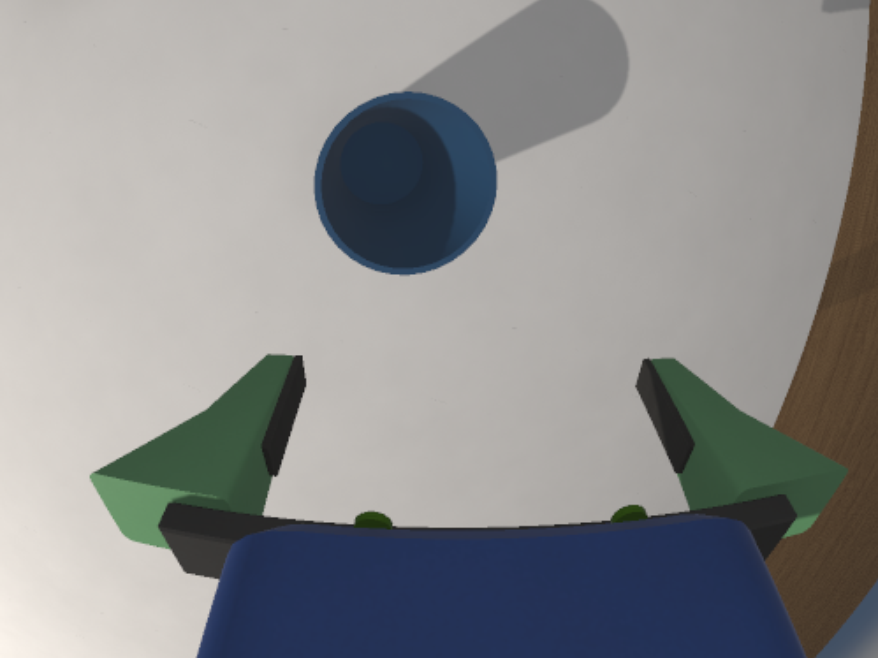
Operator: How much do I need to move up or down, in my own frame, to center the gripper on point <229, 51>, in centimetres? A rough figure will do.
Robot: Up by 6 cm
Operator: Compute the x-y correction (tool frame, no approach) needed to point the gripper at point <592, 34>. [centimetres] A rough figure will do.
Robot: Right by 9 cm, up by 7 cm
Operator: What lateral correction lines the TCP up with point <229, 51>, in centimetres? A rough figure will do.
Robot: Left by 13 cm
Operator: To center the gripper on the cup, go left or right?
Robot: Left
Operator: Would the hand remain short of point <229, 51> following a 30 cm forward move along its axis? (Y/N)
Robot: N
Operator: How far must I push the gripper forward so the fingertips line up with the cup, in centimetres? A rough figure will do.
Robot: Roughly 21 cm
